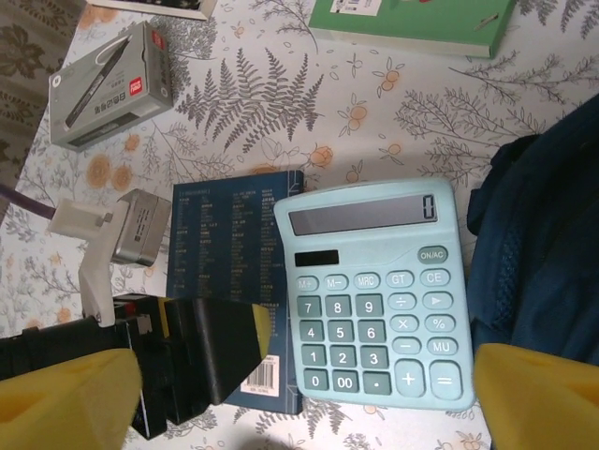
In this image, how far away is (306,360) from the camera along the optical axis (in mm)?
256

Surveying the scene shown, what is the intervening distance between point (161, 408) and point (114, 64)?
1.107 feet

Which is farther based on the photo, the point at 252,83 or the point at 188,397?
the point at 252,83

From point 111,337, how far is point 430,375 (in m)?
0.185

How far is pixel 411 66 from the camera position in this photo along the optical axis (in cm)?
27.4

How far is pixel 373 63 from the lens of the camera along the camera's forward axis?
287 mm

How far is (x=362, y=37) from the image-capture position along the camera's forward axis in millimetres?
286

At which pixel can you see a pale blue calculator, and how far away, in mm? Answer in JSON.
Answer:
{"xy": [374, 292], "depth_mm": 239}

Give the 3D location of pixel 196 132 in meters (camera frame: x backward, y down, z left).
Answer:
(-0.353, -0.089, 0.103)

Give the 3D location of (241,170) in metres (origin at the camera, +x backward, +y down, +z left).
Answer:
(-0.325, -0.048, 0.054)

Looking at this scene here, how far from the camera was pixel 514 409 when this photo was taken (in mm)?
78

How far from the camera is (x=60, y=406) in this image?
2.56 inches

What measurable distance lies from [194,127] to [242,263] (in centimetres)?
15.1

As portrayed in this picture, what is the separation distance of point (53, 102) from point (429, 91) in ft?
1.294

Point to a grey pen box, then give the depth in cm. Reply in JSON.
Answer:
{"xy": [107, 84], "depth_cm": 36.7}

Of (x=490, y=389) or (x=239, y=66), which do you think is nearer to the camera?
(x=490, y=389)

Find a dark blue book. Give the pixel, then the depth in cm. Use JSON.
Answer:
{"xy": [220, 234], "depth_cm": 30.9}

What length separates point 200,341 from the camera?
0.198m

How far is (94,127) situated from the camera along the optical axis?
0.377m

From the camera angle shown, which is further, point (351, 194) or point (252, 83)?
point (252, 83)
